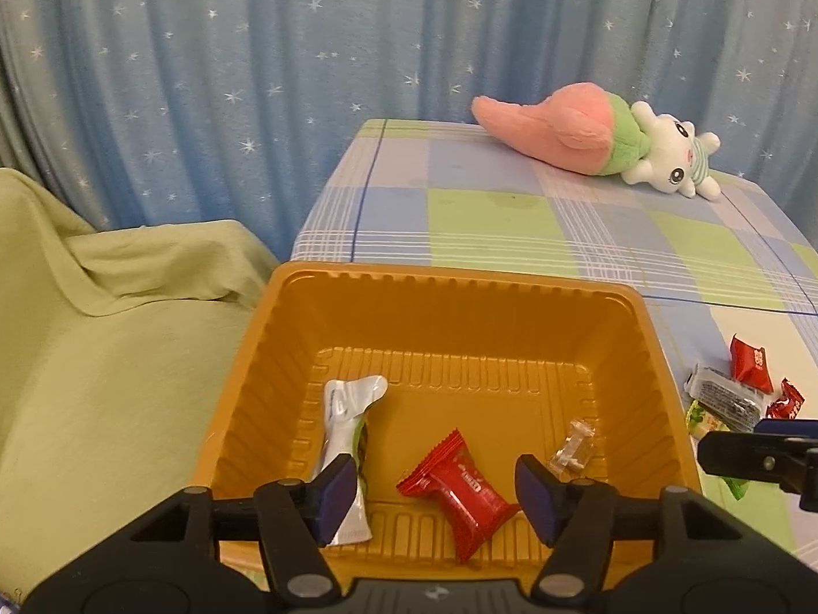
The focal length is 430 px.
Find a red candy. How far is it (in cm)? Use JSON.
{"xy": [474, 510], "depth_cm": 22.5}
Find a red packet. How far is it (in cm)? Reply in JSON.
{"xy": [791, 400], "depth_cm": 29.9}
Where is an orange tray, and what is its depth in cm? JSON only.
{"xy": [493, 356], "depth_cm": 33.0}
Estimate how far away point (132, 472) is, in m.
0.583
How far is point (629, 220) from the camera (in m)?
0.484
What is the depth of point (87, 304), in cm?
78.1
